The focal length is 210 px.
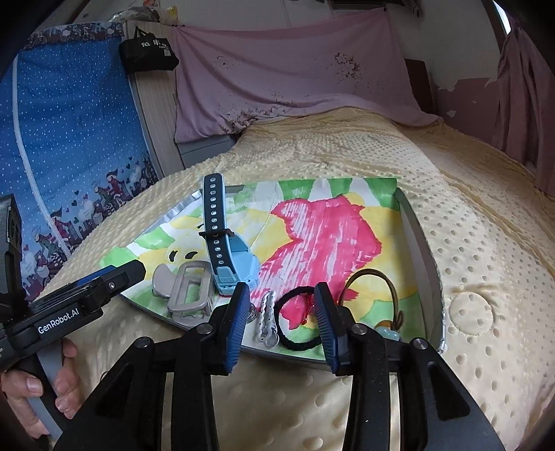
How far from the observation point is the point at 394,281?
16.9cm

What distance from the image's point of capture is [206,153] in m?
1.28

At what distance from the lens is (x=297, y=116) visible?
1072 mm

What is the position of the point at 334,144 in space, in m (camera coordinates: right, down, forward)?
(0.180, -0.288, 0.627)

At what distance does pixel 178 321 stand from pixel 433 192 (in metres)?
0.39

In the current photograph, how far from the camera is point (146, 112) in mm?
987

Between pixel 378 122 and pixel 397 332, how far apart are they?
1.00 m

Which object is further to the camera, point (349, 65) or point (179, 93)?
point (179, 93)

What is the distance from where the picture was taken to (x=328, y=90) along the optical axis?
116.8cm

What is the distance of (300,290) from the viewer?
0.18 metres

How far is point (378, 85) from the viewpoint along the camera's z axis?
1.08m

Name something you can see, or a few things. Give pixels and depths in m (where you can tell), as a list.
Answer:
- small white clip [267,323]: 0.157 m
- black hair tie [298,321]
- painted paper [323,236]: 0.249 m
- blue watch [231,257]: 0.165 m

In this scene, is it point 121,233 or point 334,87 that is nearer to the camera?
point 121,233

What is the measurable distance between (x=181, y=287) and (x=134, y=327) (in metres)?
0.07

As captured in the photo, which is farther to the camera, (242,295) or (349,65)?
(349,65)

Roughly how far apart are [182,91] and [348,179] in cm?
153.0

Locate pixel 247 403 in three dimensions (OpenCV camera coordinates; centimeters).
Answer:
(-2.0, 10.8, 10.3)

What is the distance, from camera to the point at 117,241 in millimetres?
316
